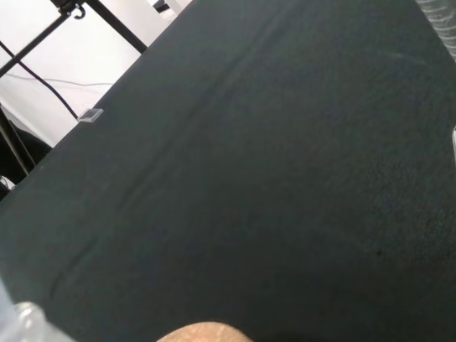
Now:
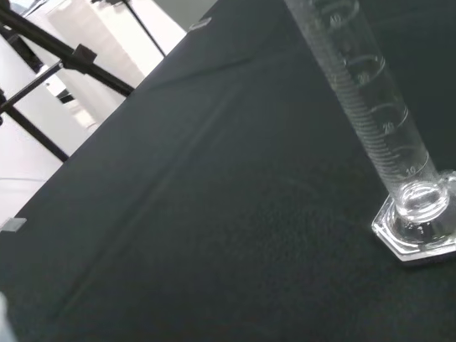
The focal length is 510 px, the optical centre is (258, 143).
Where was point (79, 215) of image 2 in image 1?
[151, 105]
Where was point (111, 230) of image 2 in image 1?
[181, 119]
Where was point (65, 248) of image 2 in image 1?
[136, 138]
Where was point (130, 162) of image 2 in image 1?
[206, 48]
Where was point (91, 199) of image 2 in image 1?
[165, 89]
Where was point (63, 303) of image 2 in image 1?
[129, 193]
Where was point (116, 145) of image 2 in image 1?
[193, 32]
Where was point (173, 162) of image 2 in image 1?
[251, 45]
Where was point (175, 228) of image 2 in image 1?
[249, 116]
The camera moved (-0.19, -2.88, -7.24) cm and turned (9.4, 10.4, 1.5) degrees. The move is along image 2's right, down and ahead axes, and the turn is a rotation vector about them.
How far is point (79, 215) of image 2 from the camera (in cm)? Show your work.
Same point in image 1: (151, 105)
Lens distortion: small
Without the rotation = (151, 105) rotated by (-9.4, -10.4, -1.5) degrees = (49, 194)
Disparity in x = 49 - 79 = -30 px
Pixels from centre = 49 - 258 = -209 px
Depth = (focal length * move right - pixels from centre * move ahead) / disparity = (510 * (-0.19) - (-209) * (-7.24)) / (-30) = (-96.9 - 1513.16) / (-30) = -1610.06 / (-30) = 53.7 cm
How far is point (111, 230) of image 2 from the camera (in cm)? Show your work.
Same point in image 1: (181, 119)
Lens distortion: small
Without the rotation = (181, 119) rotated by (-9.4, -10.4, -1.5) degrees = (82, 207)
Disparity in x = 82 - 111 = -29 px
Pixels from centre = 82 - 258 = -176 px
Depth = (focal length * move right - pixels from centre * move ahead) / disparity = (510 * (-0.19) - (-176) * (-7.24)) / (-29) = (-96.9 - 1274.24) / (-29) = -1371.14 / (-29) = 47.3 cm
